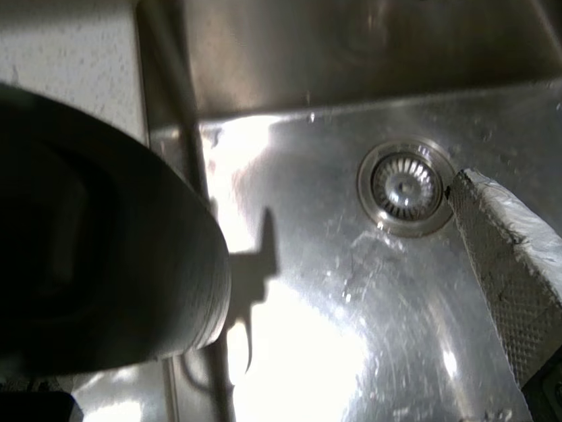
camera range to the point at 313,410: 18.0 inches
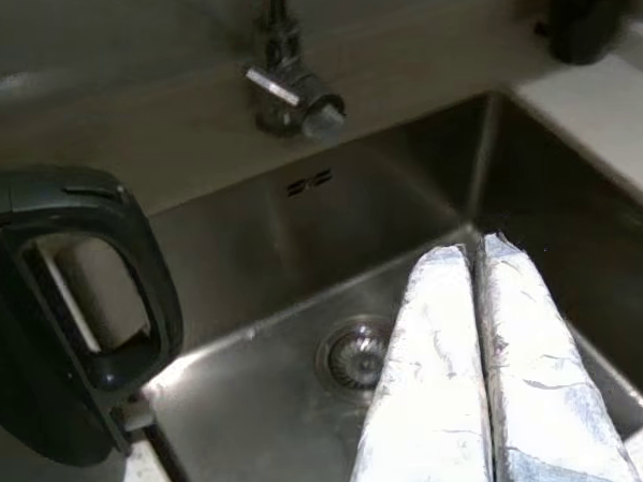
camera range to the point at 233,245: 28.6 inches
